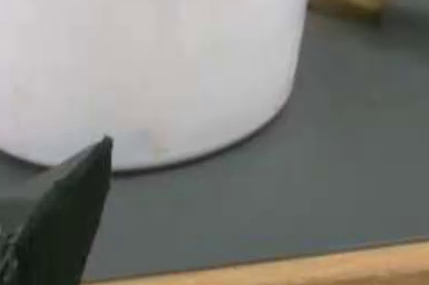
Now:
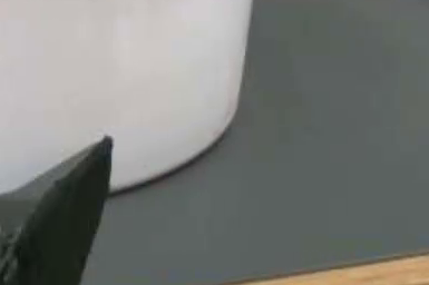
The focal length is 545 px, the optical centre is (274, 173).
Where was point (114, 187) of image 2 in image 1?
[176, 159]
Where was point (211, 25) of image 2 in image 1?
out of view
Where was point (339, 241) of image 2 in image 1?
[408, 217]
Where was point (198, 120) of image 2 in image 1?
[260, 94]
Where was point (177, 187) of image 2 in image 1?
[238, 161]
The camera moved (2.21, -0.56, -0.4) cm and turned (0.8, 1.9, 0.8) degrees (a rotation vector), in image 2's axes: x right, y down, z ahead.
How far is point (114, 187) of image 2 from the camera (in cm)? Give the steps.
Match in image 1: (176, 159)
Lens distortion: small
Corrected for the turn = (176, 159) rotated by (-0.8, -1.9, -0.8) degrees = (157, 168)
Shift in x = 157 − 114 = 43 px
Pixels from centre = 157 − 274 = -117 px
Depth = (focal length × move right − pixels from centre × move ahead) ÷ shift = (545 × 2.21 − (-117) × (-0.4)) ÷ 43 = (1204.45 − 46.8) ÷ 43 = 1157.65 ÷ 43 = 26.9 cm
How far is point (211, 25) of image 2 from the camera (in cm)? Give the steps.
Match in image 1: out of view, so can't triangulate
Depth by eye ≈ 26.0 cm
